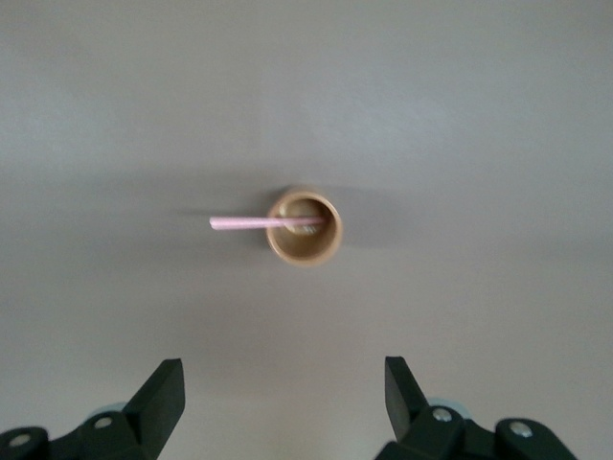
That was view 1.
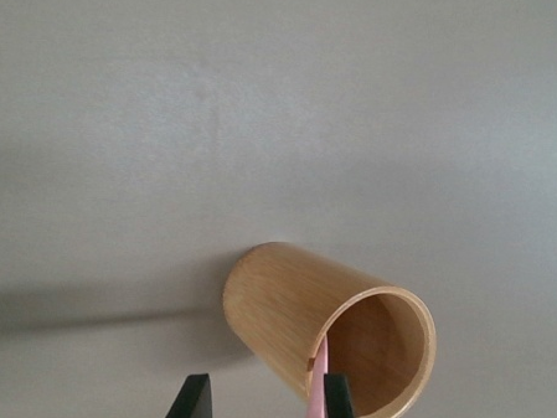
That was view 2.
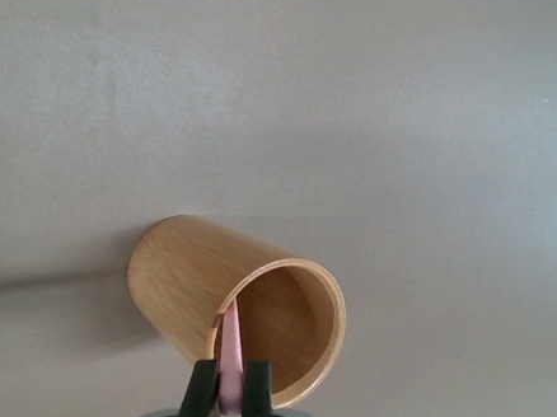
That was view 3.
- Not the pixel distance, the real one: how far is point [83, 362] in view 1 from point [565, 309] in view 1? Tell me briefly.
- That's roughly 0.751 m.
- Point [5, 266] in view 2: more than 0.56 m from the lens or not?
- no
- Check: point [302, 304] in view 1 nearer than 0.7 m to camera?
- yes
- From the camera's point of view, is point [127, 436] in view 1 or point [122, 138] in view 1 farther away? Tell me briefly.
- Farther: point [122, 138] in view 1
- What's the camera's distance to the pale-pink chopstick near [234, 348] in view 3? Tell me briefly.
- The camera is 0.178 m from the pale-pink chopstick near [234, 348] in view 3.
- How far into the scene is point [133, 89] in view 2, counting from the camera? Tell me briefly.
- 0.295 m, roughly.
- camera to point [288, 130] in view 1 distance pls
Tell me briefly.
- It's about 0.499 m away.
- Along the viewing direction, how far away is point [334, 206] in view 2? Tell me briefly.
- Maybe 0.366 m.
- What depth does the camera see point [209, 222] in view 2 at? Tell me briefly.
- Around 0.327 m.
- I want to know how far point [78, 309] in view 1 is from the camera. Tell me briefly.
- About 0.561 m.
